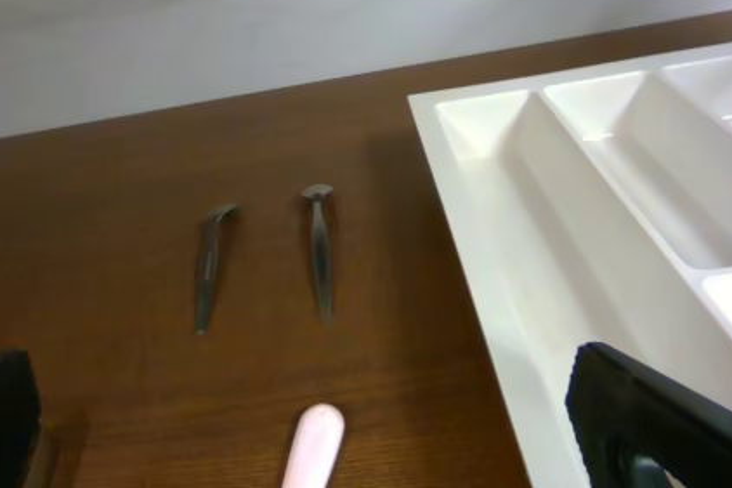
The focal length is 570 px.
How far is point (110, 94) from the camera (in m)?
0.62
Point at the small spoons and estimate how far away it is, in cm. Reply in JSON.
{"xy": [212, 266], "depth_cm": 38.2}
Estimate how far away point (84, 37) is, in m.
0.59
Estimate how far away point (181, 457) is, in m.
0.27
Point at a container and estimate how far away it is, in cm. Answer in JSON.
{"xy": [653, 193], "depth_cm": 36.4}
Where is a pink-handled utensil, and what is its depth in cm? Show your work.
Position in the image: (314, 445)
Edge pixels: (291, 441), (337, 454)
Span in the image = sqrt((337 - 291)^2 + (454 - 441)^2) = 48 px
Physical span ≈ 2.1 cm
Depth = focal length * physical span / span in the image = 570 * 2.1 / 48 = 24.9 cm
